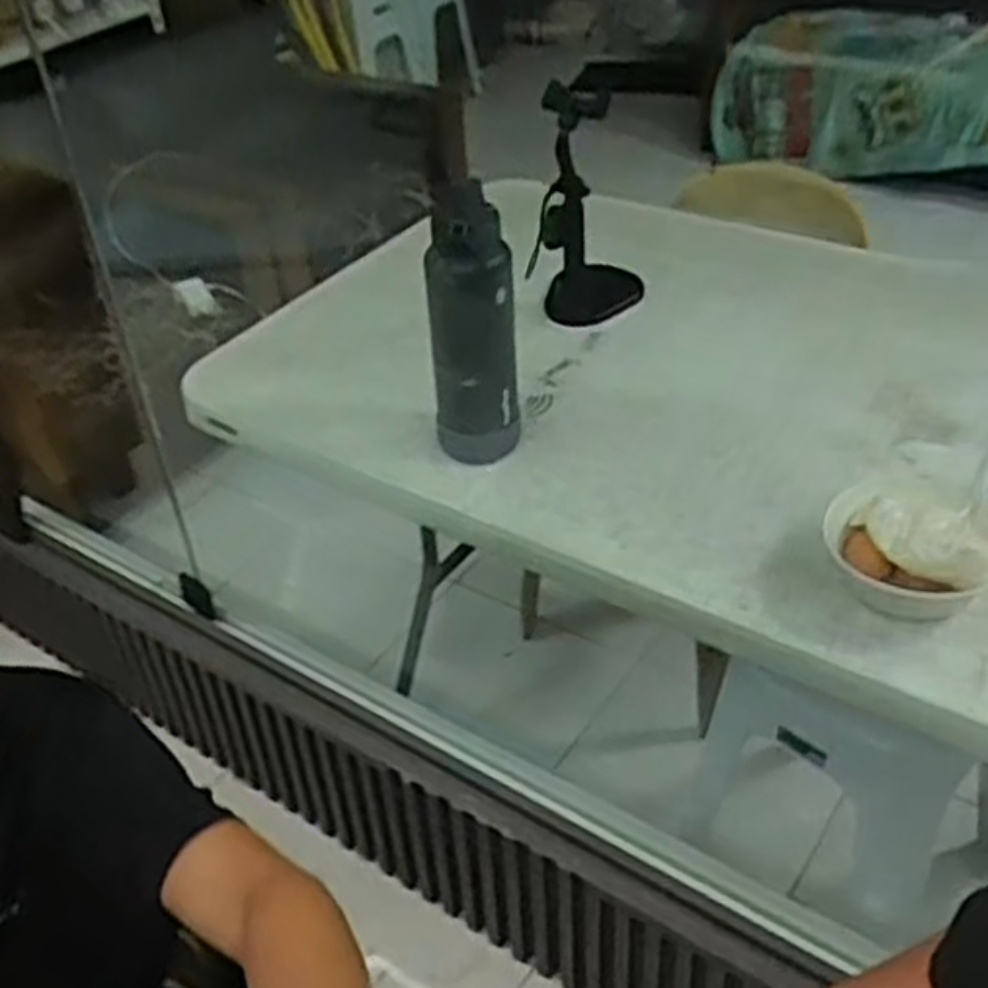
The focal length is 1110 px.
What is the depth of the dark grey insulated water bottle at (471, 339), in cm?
118.1
